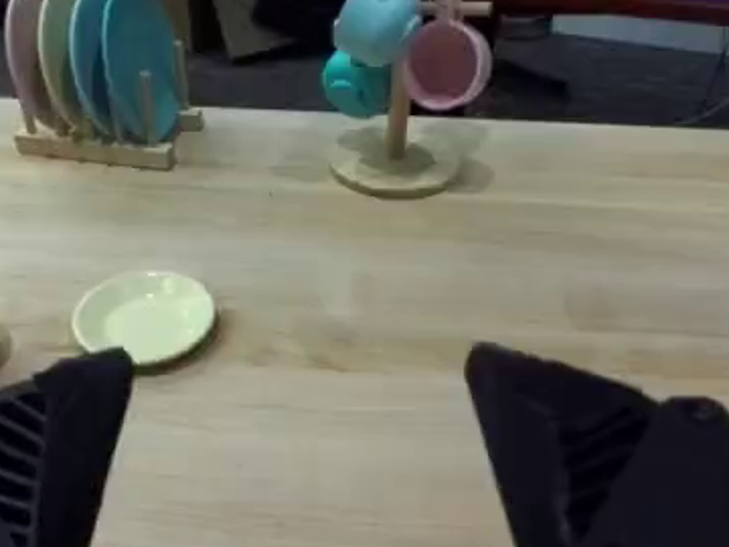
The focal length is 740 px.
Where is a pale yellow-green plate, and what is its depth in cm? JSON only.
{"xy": [148, 315], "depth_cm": 42.9}
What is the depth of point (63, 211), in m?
0.519
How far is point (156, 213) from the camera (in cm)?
51.9
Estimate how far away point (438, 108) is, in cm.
49.8
